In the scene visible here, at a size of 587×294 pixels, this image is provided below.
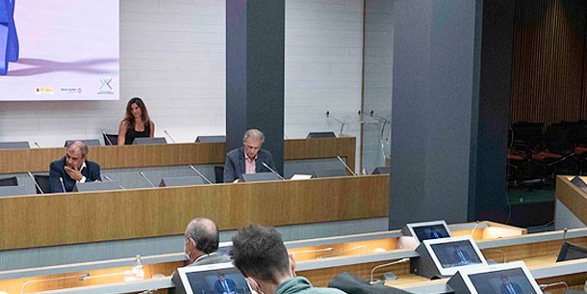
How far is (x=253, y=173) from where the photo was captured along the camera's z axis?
7729mm

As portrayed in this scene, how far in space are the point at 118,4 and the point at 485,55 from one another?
4824mm

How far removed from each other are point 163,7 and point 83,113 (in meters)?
1.85

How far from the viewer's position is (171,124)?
39.1ft

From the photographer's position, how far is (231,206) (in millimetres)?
7105

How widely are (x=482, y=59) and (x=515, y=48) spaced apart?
4389mm

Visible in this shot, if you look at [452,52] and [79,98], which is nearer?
[452,52]

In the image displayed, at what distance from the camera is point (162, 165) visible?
9.50 metres

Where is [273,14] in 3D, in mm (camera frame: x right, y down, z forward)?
(-205, -1362, 8770)

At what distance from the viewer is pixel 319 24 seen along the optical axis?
13.1 metres

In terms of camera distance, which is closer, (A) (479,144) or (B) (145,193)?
(B) (145,193)

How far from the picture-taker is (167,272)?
4859 millimetres

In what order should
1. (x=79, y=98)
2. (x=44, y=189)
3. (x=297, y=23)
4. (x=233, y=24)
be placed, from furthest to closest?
(x=297, y=23), (x=79, y=98), (x=233, y=24), (x=44, y=189)

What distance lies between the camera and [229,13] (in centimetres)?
900

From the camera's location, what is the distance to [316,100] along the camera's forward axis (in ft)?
43.4

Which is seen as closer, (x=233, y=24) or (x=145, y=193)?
(x=145, y=193)

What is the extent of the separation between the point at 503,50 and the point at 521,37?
4.35m

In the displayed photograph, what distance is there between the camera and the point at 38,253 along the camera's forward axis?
20.8 ft

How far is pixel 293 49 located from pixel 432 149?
23.0 ft

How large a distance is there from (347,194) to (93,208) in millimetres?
2341

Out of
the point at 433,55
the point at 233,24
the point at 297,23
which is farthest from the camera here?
the point at 297,23

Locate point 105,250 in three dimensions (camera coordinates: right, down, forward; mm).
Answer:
(-1482, 811, 6599)

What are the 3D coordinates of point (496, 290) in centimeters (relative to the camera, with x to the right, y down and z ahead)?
(93, 66, 387)
